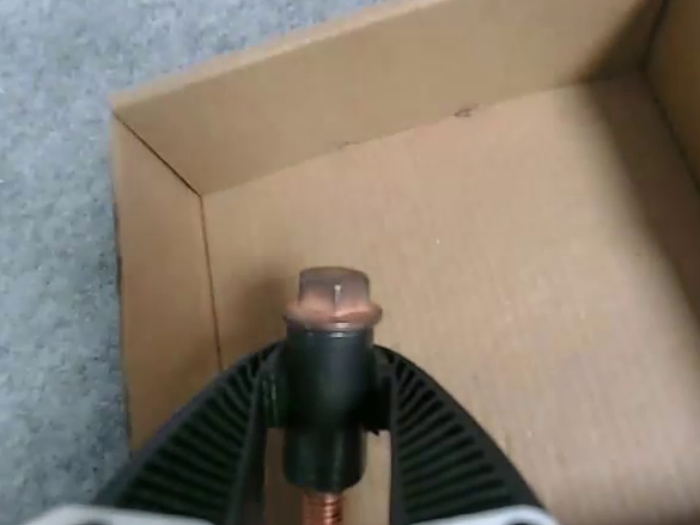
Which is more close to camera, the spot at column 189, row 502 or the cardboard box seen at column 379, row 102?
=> the spot at column 189, row 502
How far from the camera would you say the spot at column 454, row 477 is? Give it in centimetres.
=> 8.7 centimetres
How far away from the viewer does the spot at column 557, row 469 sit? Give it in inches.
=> 5.4 inches
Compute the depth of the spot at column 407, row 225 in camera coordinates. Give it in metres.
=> 0.167 metres
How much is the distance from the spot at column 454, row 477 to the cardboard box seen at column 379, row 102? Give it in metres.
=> 0.109 metres
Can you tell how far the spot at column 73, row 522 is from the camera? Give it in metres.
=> 0.071 metres
